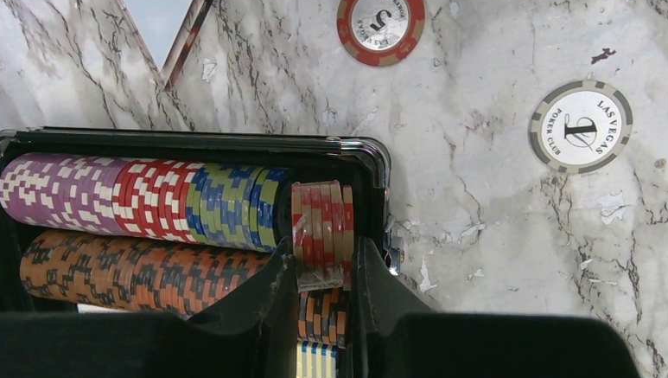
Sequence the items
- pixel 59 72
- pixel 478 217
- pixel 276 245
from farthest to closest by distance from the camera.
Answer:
pixel 59 72 → pixel 478 217 → pixel 276 245

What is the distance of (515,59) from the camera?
0.528 feet

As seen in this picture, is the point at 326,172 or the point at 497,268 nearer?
the point at 326,172

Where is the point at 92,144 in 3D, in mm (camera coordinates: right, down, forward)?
(-117, -22, 185)

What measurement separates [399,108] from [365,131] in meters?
0.020

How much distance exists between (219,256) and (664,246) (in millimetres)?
208

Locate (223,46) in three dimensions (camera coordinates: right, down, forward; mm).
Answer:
(-56, -72, 193)

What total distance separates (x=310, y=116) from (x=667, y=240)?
0.176 m

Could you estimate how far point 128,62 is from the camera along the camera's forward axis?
0.687ft

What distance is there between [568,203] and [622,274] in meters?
0.044

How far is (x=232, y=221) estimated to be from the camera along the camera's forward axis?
16.0cm

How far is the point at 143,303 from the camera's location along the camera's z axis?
0.609 ft

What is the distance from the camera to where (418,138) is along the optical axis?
179 mm

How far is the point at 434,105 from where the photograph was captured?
0.571ft

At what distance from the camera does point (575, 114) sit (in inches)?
6.21

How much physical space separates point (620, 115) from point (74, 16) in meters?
0.277

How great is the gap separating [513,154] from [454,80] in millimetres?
44

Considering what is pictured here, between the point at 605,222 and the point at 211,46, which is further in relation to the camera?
the point at 211,46

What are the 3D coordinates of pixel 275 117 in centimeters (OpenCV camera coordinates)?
(-3.0, -3.7, 19.5)

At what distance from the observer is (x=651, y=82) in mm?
150

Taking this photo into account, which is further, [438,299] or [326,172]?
[438,299]

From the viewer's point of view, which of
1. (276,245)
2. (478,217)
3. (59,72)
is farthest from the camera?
(59,72)

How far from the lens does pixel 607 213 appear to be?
16.6 cm
